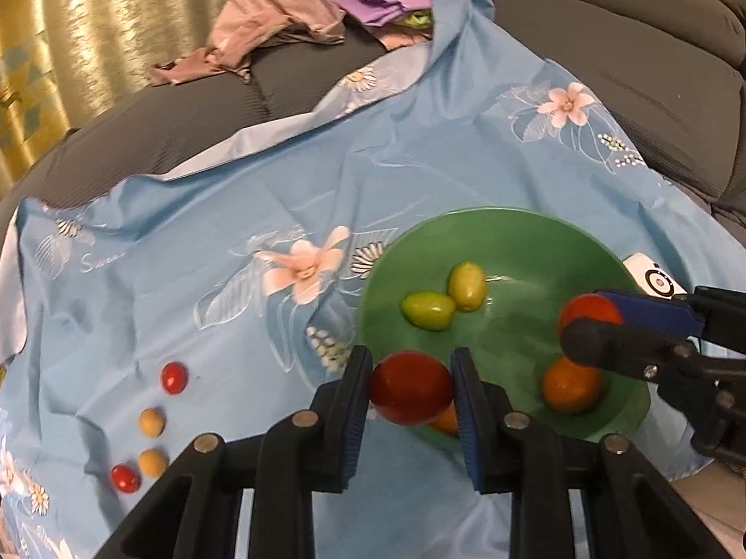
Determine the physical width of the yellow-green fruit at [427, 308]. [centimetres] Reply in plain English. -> roughly 4.4 cm
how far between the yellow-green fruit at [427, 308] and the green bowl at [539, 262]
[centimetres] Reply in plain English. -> My estimate is 11.1 cm.
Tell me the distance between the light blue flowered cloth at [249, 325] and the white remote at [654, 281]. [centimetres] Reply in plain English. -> ~42.1 cm
